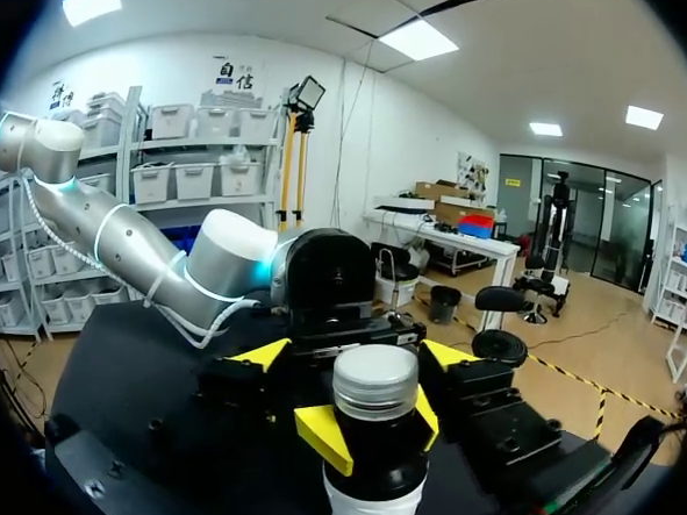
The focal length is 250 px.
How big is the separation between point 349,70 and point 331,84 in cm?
33.6

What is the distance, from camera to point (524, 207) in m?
4.302

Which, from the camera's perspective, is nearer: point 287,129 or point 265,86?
point 287,129

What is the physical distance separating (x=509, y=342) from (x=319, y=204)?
2.063 m

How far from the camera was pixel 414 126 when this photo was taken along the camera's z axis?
2899 mm

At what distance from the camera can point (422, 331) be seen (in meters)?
0.193

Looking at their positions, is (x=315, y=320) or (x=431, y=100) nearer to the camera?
(x=315, y=320)

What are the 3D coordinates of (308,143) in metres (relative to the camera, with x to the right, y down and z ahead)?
(-0.355, -1.120, 2.218)

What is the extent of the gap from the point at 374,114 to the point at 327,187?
43.79 inches

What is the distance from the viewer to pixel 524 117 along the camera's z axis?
2.694 metres

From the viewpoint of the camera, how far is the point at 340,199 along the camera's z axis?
256.2 centimetres

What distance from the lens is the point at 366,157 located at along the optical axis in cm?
261.4

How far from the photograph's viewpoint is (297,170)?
2.180 metres

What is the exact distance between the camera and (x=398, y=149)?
283.8 cm

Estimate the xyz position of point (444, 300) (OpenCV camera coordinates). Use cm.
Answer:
(82.5, 35.3, 186.6)

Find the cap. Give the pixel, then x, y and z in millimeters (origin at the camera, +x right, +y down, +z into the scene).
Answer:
[376,385], at (10, 43, 73)

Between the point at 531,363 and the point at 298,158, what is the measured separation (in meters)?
2.620

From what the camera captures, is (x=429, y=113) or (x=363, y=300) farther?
(x=429, y=113)
